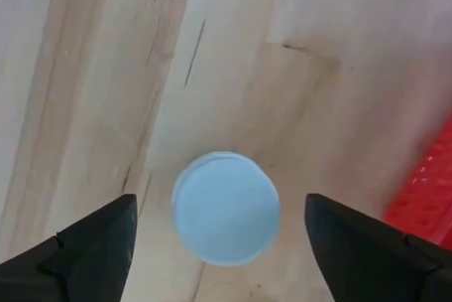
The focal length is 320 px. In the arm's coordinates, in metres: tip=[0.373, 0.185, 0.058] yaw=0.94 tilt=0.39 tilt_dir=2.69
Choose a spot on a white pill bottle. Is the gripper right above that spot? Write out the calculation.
White pill bottle: pixel (227, 208)
Going straight down, the gripper lands at: (230, 210)
Offset right in the picture ≈ -0.001 m
Offset up in the picture ≈ 0.002 m
Picture right, in the arm's axes = (cos(yaw), sin(yaw)) = (cos(0.94), sin(0.94)) = (0.590, 0.808)
Picture up, in the arm's axes = (-sin(yaw), cos(yaw)) = (-0.808, 0.590)
Move = offset right · picture right + offset up · picture up = -0.001 · (0.590, 0.808) + 0.002 · (-0.808, 0.590) = (-0.002, 0.000) m
New position = tip + move = (0.373, 0.185) + (-0.002, 0.000) = (0.371, 0.185) m
Length of the move = √((-0.002)² + 0.000²) = 0.002 m
Lined up (within 0.02 m)? 0.002 < 0.02, so yes
